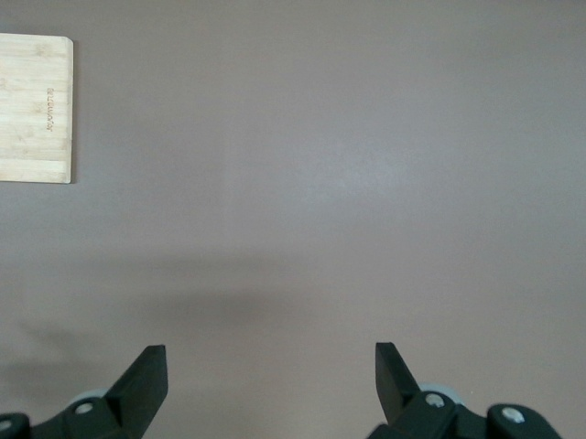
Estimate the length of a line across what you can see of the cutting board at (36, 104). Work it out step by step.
Physical size ≈ 24.0 cm
Endpoints: (36, 36), (36, 181)
Size in the image = 181 − 36 = 145 px
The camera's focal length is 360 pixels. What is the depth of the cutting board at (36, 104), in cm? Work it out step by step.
Depth = focal length × physical size ÷ size in the image = 360 × 24.0 ÷ 145 = 59.6 cm
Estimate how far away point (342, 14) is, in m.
0.590
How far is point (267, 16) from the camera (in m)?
0.590
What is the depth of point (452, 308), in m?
0.606
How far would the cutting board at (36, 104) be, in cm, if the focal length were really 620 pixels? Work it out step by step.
Depth = focal length × physical size ÷ size in the image = 620 × 24.0 ÷ 145 = 102.6 cm
